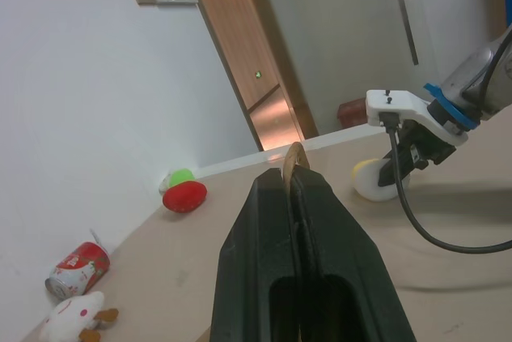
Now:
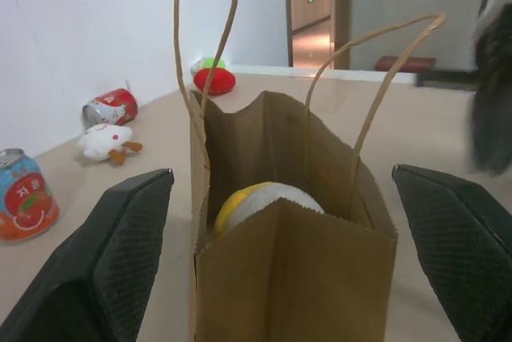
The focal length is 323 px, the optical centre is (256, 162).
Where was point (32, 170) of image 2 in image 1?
out of view
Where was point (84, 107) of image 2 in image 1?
[46, 280]
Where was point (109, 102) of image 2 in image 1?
[74, 265]
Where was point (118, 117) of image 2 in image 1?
[88, 277]
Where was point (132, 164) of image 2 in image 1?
[109, 338]
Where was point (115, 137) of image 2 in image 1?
[83, 313]
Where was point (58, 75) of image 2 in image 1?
[8, 257]
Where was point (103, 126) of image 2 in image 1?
[68, 304]
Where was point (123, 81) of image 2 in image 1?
[87, 232]
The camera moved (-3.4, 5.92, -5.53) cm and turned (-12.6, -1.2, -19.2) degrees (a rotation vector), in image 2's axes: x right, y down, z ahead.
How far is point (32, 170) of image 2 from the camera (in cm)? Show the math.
In image 1: out of view, so can't triangulate
Estimated depth ≈ 35.2 cm
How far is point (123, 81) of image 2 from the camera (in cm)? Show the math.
In image 1: (87, 232)
Lens distortion: small
Corrected for the turn = (87, 232) rotated by (12.6, 1.2, 19.2) degrees = (94, 104)
Shift in x = 94 − 123 = -29 px
Pixels from centre = 94 − 256 = -162 px
Depth = (focal length × move right − pixels from centre × move ahead) / shift = (323 × (-3.4) − (-162) × (-5.53)) / (-29) = (-1098.2 − 895.86) / (-29) = -1994.06 / (-29) = 68.8 cm
